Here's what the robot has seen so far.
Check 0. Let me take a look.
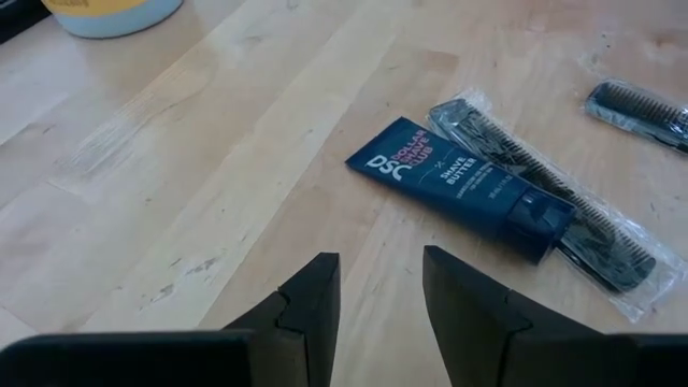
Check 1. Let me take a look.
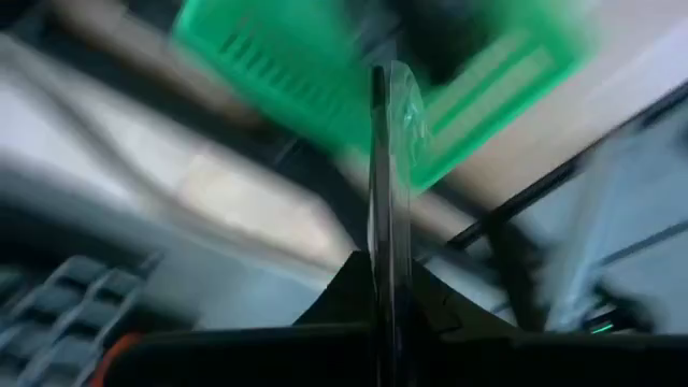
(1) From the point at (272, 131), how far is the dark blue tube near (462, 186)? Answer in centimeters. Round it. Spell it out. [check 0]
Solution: Eleven centimetres.
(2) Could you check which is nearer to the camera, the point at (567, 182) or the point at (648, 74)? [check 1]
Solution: The point at (648, 74).
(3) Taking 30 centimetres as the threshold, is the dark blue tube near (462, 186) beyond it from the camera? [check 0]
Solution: No.
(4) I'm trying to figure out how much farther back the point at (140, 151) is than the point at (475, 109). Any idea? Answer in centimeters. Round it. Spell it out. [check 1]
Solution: Seven centimetres.
